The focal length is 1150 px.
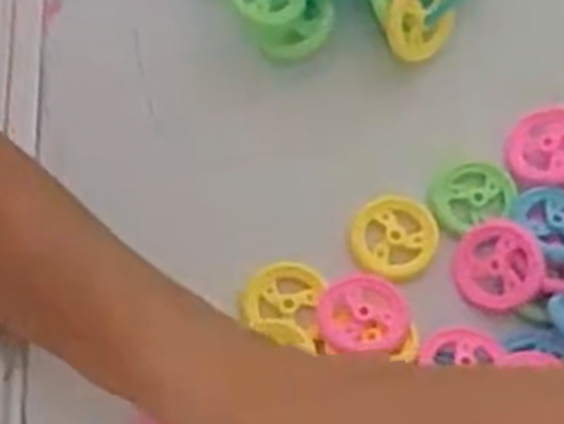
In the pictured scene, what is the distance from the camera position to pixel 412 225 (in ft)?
1.291

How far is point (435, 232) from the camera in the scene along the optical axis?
0.392 metres

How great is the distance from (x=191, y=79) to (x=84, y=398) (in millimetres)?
129

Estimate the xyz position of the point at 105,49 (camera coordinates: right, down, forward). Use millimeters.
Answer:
(-64, -59, 418)

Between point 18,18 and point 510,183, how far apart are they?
7.35 inches

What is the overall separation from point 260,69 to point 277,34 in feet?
0.062

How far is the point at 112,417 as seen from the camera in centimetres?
35.8

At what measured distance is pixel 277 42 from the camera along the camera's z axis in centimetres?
41.0

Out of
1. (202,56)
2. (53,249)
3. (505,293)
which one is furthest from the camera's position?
(202,56)

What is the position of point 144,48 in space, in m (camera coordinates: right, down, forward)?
(-0.050, -0.060, 0.419)

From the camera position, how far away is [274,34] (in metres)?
0.410

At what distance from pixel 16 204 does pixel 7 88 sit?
12.8cm

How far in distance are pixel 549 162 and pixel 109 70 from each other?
0.161 meters

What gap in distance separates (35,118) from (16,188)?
12.0cm

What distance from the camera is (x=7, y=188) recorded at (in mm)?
313

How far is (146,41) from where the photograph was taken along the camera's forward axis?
41.8 cm

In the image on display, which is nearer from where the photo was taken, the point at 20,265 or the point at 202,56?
the point at 20,265

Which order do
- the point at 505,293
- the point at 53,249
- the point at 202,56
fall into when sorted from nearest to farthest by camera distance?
the point at 53,249 < the point at 505,293 < the point at 202,56

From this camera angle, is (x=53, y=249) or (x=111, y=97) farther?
(x=111, y=97)

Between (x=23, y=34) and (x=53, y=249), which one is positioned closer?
(x=53, y=249)

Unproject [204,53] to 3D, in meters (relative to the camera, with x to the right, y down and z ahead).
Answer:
(-0.029, -0.058, 0.422)

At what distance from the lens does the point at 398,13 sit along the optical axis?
0.401 meters

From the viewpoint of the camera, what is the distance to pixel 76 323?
29.7 cm
